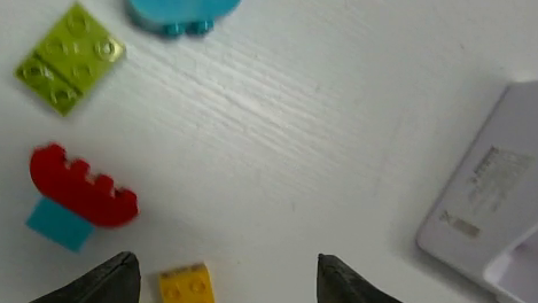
which way should the small blue brick @ (51, 219) move sideways to be horizontally centered in the image? choose one please.
a. left b. right
b

Hey, quick question: would the small blue brick @ (51, 219) be narrow enough for the gripper if the fingers open to 1.6 inches?
a. Yes b. No
a

